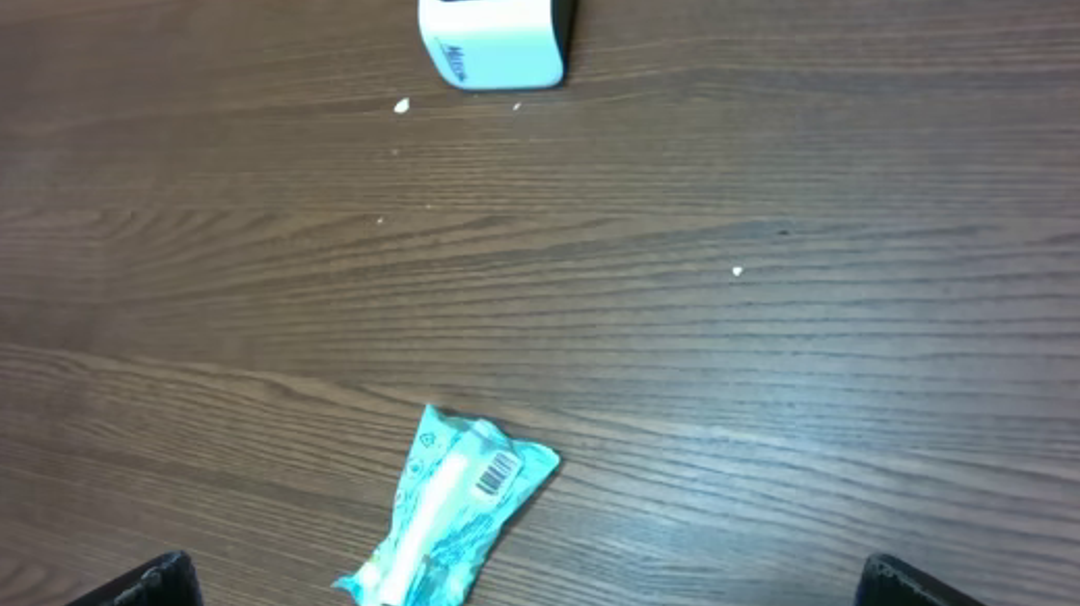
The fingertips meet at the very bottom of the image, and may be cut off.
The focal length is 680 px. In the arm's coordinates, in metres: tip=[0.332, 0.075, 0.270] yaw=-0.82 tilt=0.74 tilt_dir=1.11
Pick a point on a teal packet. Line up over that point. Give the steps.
Teal packet: pixel (472, 474)
Where the gripper would land: (687, 539)
Gap right in the image ≈ -0.109 m
Gap up in the image ≈ 0.033 m
Image right, in the arm's axes = (cos(yaw), sin(yaw)) = (cos(-0.82), sin(-0.82)) = (0.682, -0.731)
Image up, in the arm's axes = (-sin(yaw), cos(yaw)) = (0.731, 0.682)
Move = gap right × image right + gap up × image up = -0.109 × (0.682, -0.731) + 0.033 × (0.731, 0.682) = (-0.050, 0.102) m
Goal = tip + move = (0.332, 0.075) + (-0.050, 0.102) = (0.282, 0.177) m
Length of the move = √((-0.050)² + 0.102²) = 0.114 m
Lined up already (within 0.02 m)? 0.114 ≥ 0.02, so no
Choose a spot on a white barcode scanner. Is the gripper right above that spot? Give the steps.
White barcode scanner: pixel (495, 15)
Where the gripper would land: (687, 539)
Gap right in the image ≈ -0.093 m
Gap up in the image ≈ 0.304 m
Image right, in the arm's axes = (cos(yaw), sin(yaw)) = (cos(-0.82), sin(-0.82)) = (0.682, -0.731)
Image up, in the arm's axes = (-sin(yaw), cos(yaw)) = (0.731, 0.682)
Move = gap right × image right + gap up × image up = -0.093 × (0.682, -0.731) + 0.304 × (0.731, 0.682) = (0.159, 0.275) m
Goal = tip + move = (0.332, 0.075) + (0.159, 0.275) = (0.491, 0.350) m
Length of the move = √(0.159² + 0.275²) = 0.318 m
Lined up (within 0.02 m)? 0.318 ≥ 0.02, so no
